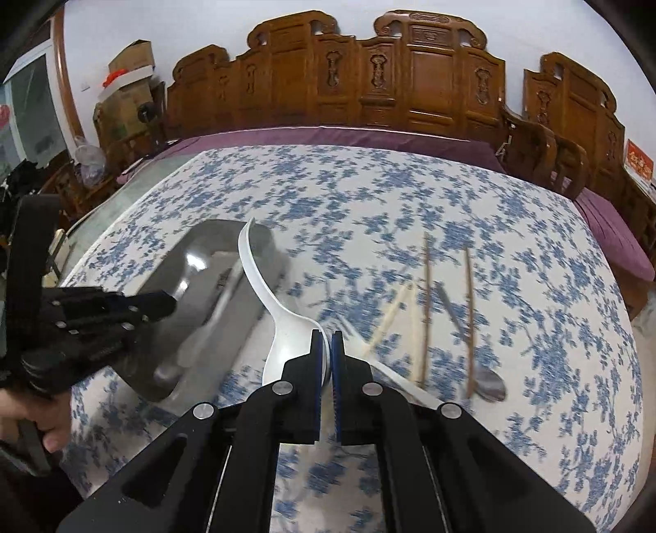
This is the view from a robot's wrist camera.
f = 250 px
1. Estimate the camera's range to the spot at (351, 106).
99.5 centimetres, roughly.
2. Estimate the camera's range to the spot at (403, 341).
22.0 centimetres, roughly.
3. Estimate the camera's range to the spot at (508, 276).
25.5 centimetres, roughly.
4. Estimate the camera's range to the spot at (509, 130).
66.1 centimetres, roughly.
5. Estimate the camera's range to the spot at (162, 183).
54.3 centimetres, roughly.
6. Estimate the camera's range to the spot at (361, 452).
15.8 centimetres, roughly.
